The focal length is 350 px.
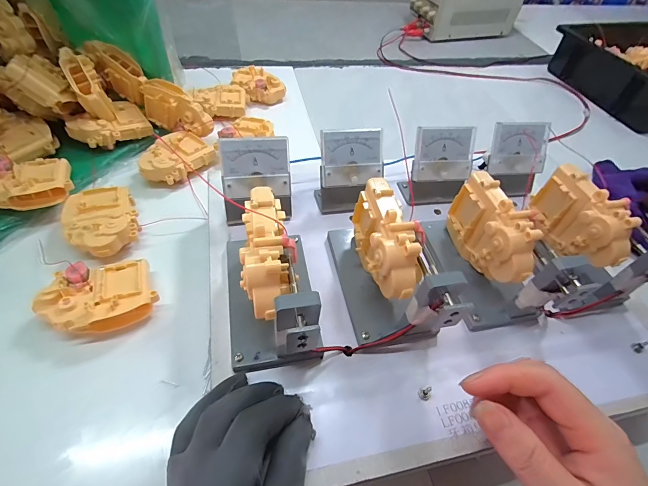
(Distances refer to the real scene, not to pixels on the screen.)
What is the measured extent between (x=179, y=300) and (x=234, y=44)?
65.8cm

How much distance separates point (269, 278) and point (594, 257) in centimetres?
28.5

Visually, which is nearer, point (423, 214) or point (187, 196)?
point (423, 214)

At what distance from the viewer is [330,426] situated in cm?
24.0

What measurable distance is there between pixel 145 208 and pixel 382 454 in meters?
0.391

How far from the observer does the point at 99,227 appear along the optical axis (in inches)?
14.51

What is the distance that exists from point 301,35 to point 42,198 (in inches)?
27.55

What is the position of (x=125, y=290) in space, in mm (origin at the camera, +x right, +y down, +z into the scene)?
(-190, 46, 331)

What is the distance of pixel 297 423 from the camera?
22.2 cm

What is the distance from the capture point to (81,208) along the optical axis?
1.284ft

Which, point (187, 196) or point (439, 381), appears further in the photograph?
point (187, 196)

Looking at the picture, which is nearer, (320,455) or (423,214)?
(320,455)

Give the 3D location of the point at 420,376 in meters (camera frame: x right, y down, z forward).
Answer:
(0.076, 0.104, 0.270)

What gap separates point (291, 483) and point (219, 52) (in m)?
0.807

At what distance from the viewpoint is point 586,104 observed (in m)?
0.761

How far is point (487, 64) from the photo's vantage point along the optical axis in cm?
85.2

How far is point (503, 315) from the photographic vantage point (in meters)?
0.299

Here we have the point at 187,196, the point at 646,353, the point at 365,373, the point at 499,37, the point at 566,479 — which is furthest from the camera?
the point at 499,37

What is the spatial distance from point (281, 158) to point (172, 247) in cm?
18.3

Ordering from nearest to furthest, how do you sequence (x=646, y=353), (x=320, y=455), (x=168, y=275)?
(x=320, y=455) < (x=646, y=353) < (x=168, y=275)

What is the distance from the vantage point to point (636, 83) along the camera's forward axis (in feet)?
2.198

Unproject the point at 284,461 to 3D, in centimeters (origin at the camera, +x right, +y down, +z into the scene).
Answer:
(-2.4, 13.0, 20.6)

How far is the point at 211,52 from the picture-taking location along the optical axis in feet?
2.444
